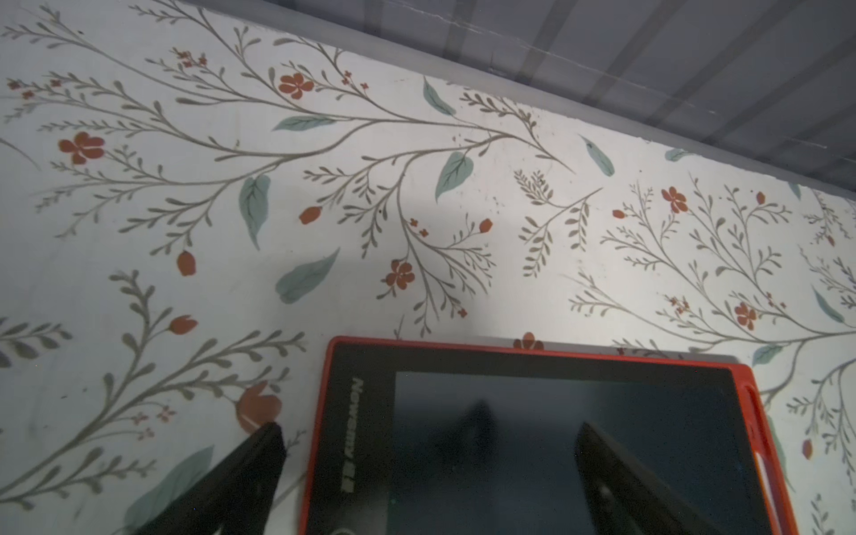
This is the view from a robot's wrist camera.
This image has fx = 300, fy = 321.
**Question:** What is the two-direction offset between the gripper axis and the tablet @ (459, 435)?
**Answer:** right by 13 mm; down by 26 mm

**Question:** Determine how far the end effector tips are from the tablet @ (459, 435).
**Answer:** about 34 mm

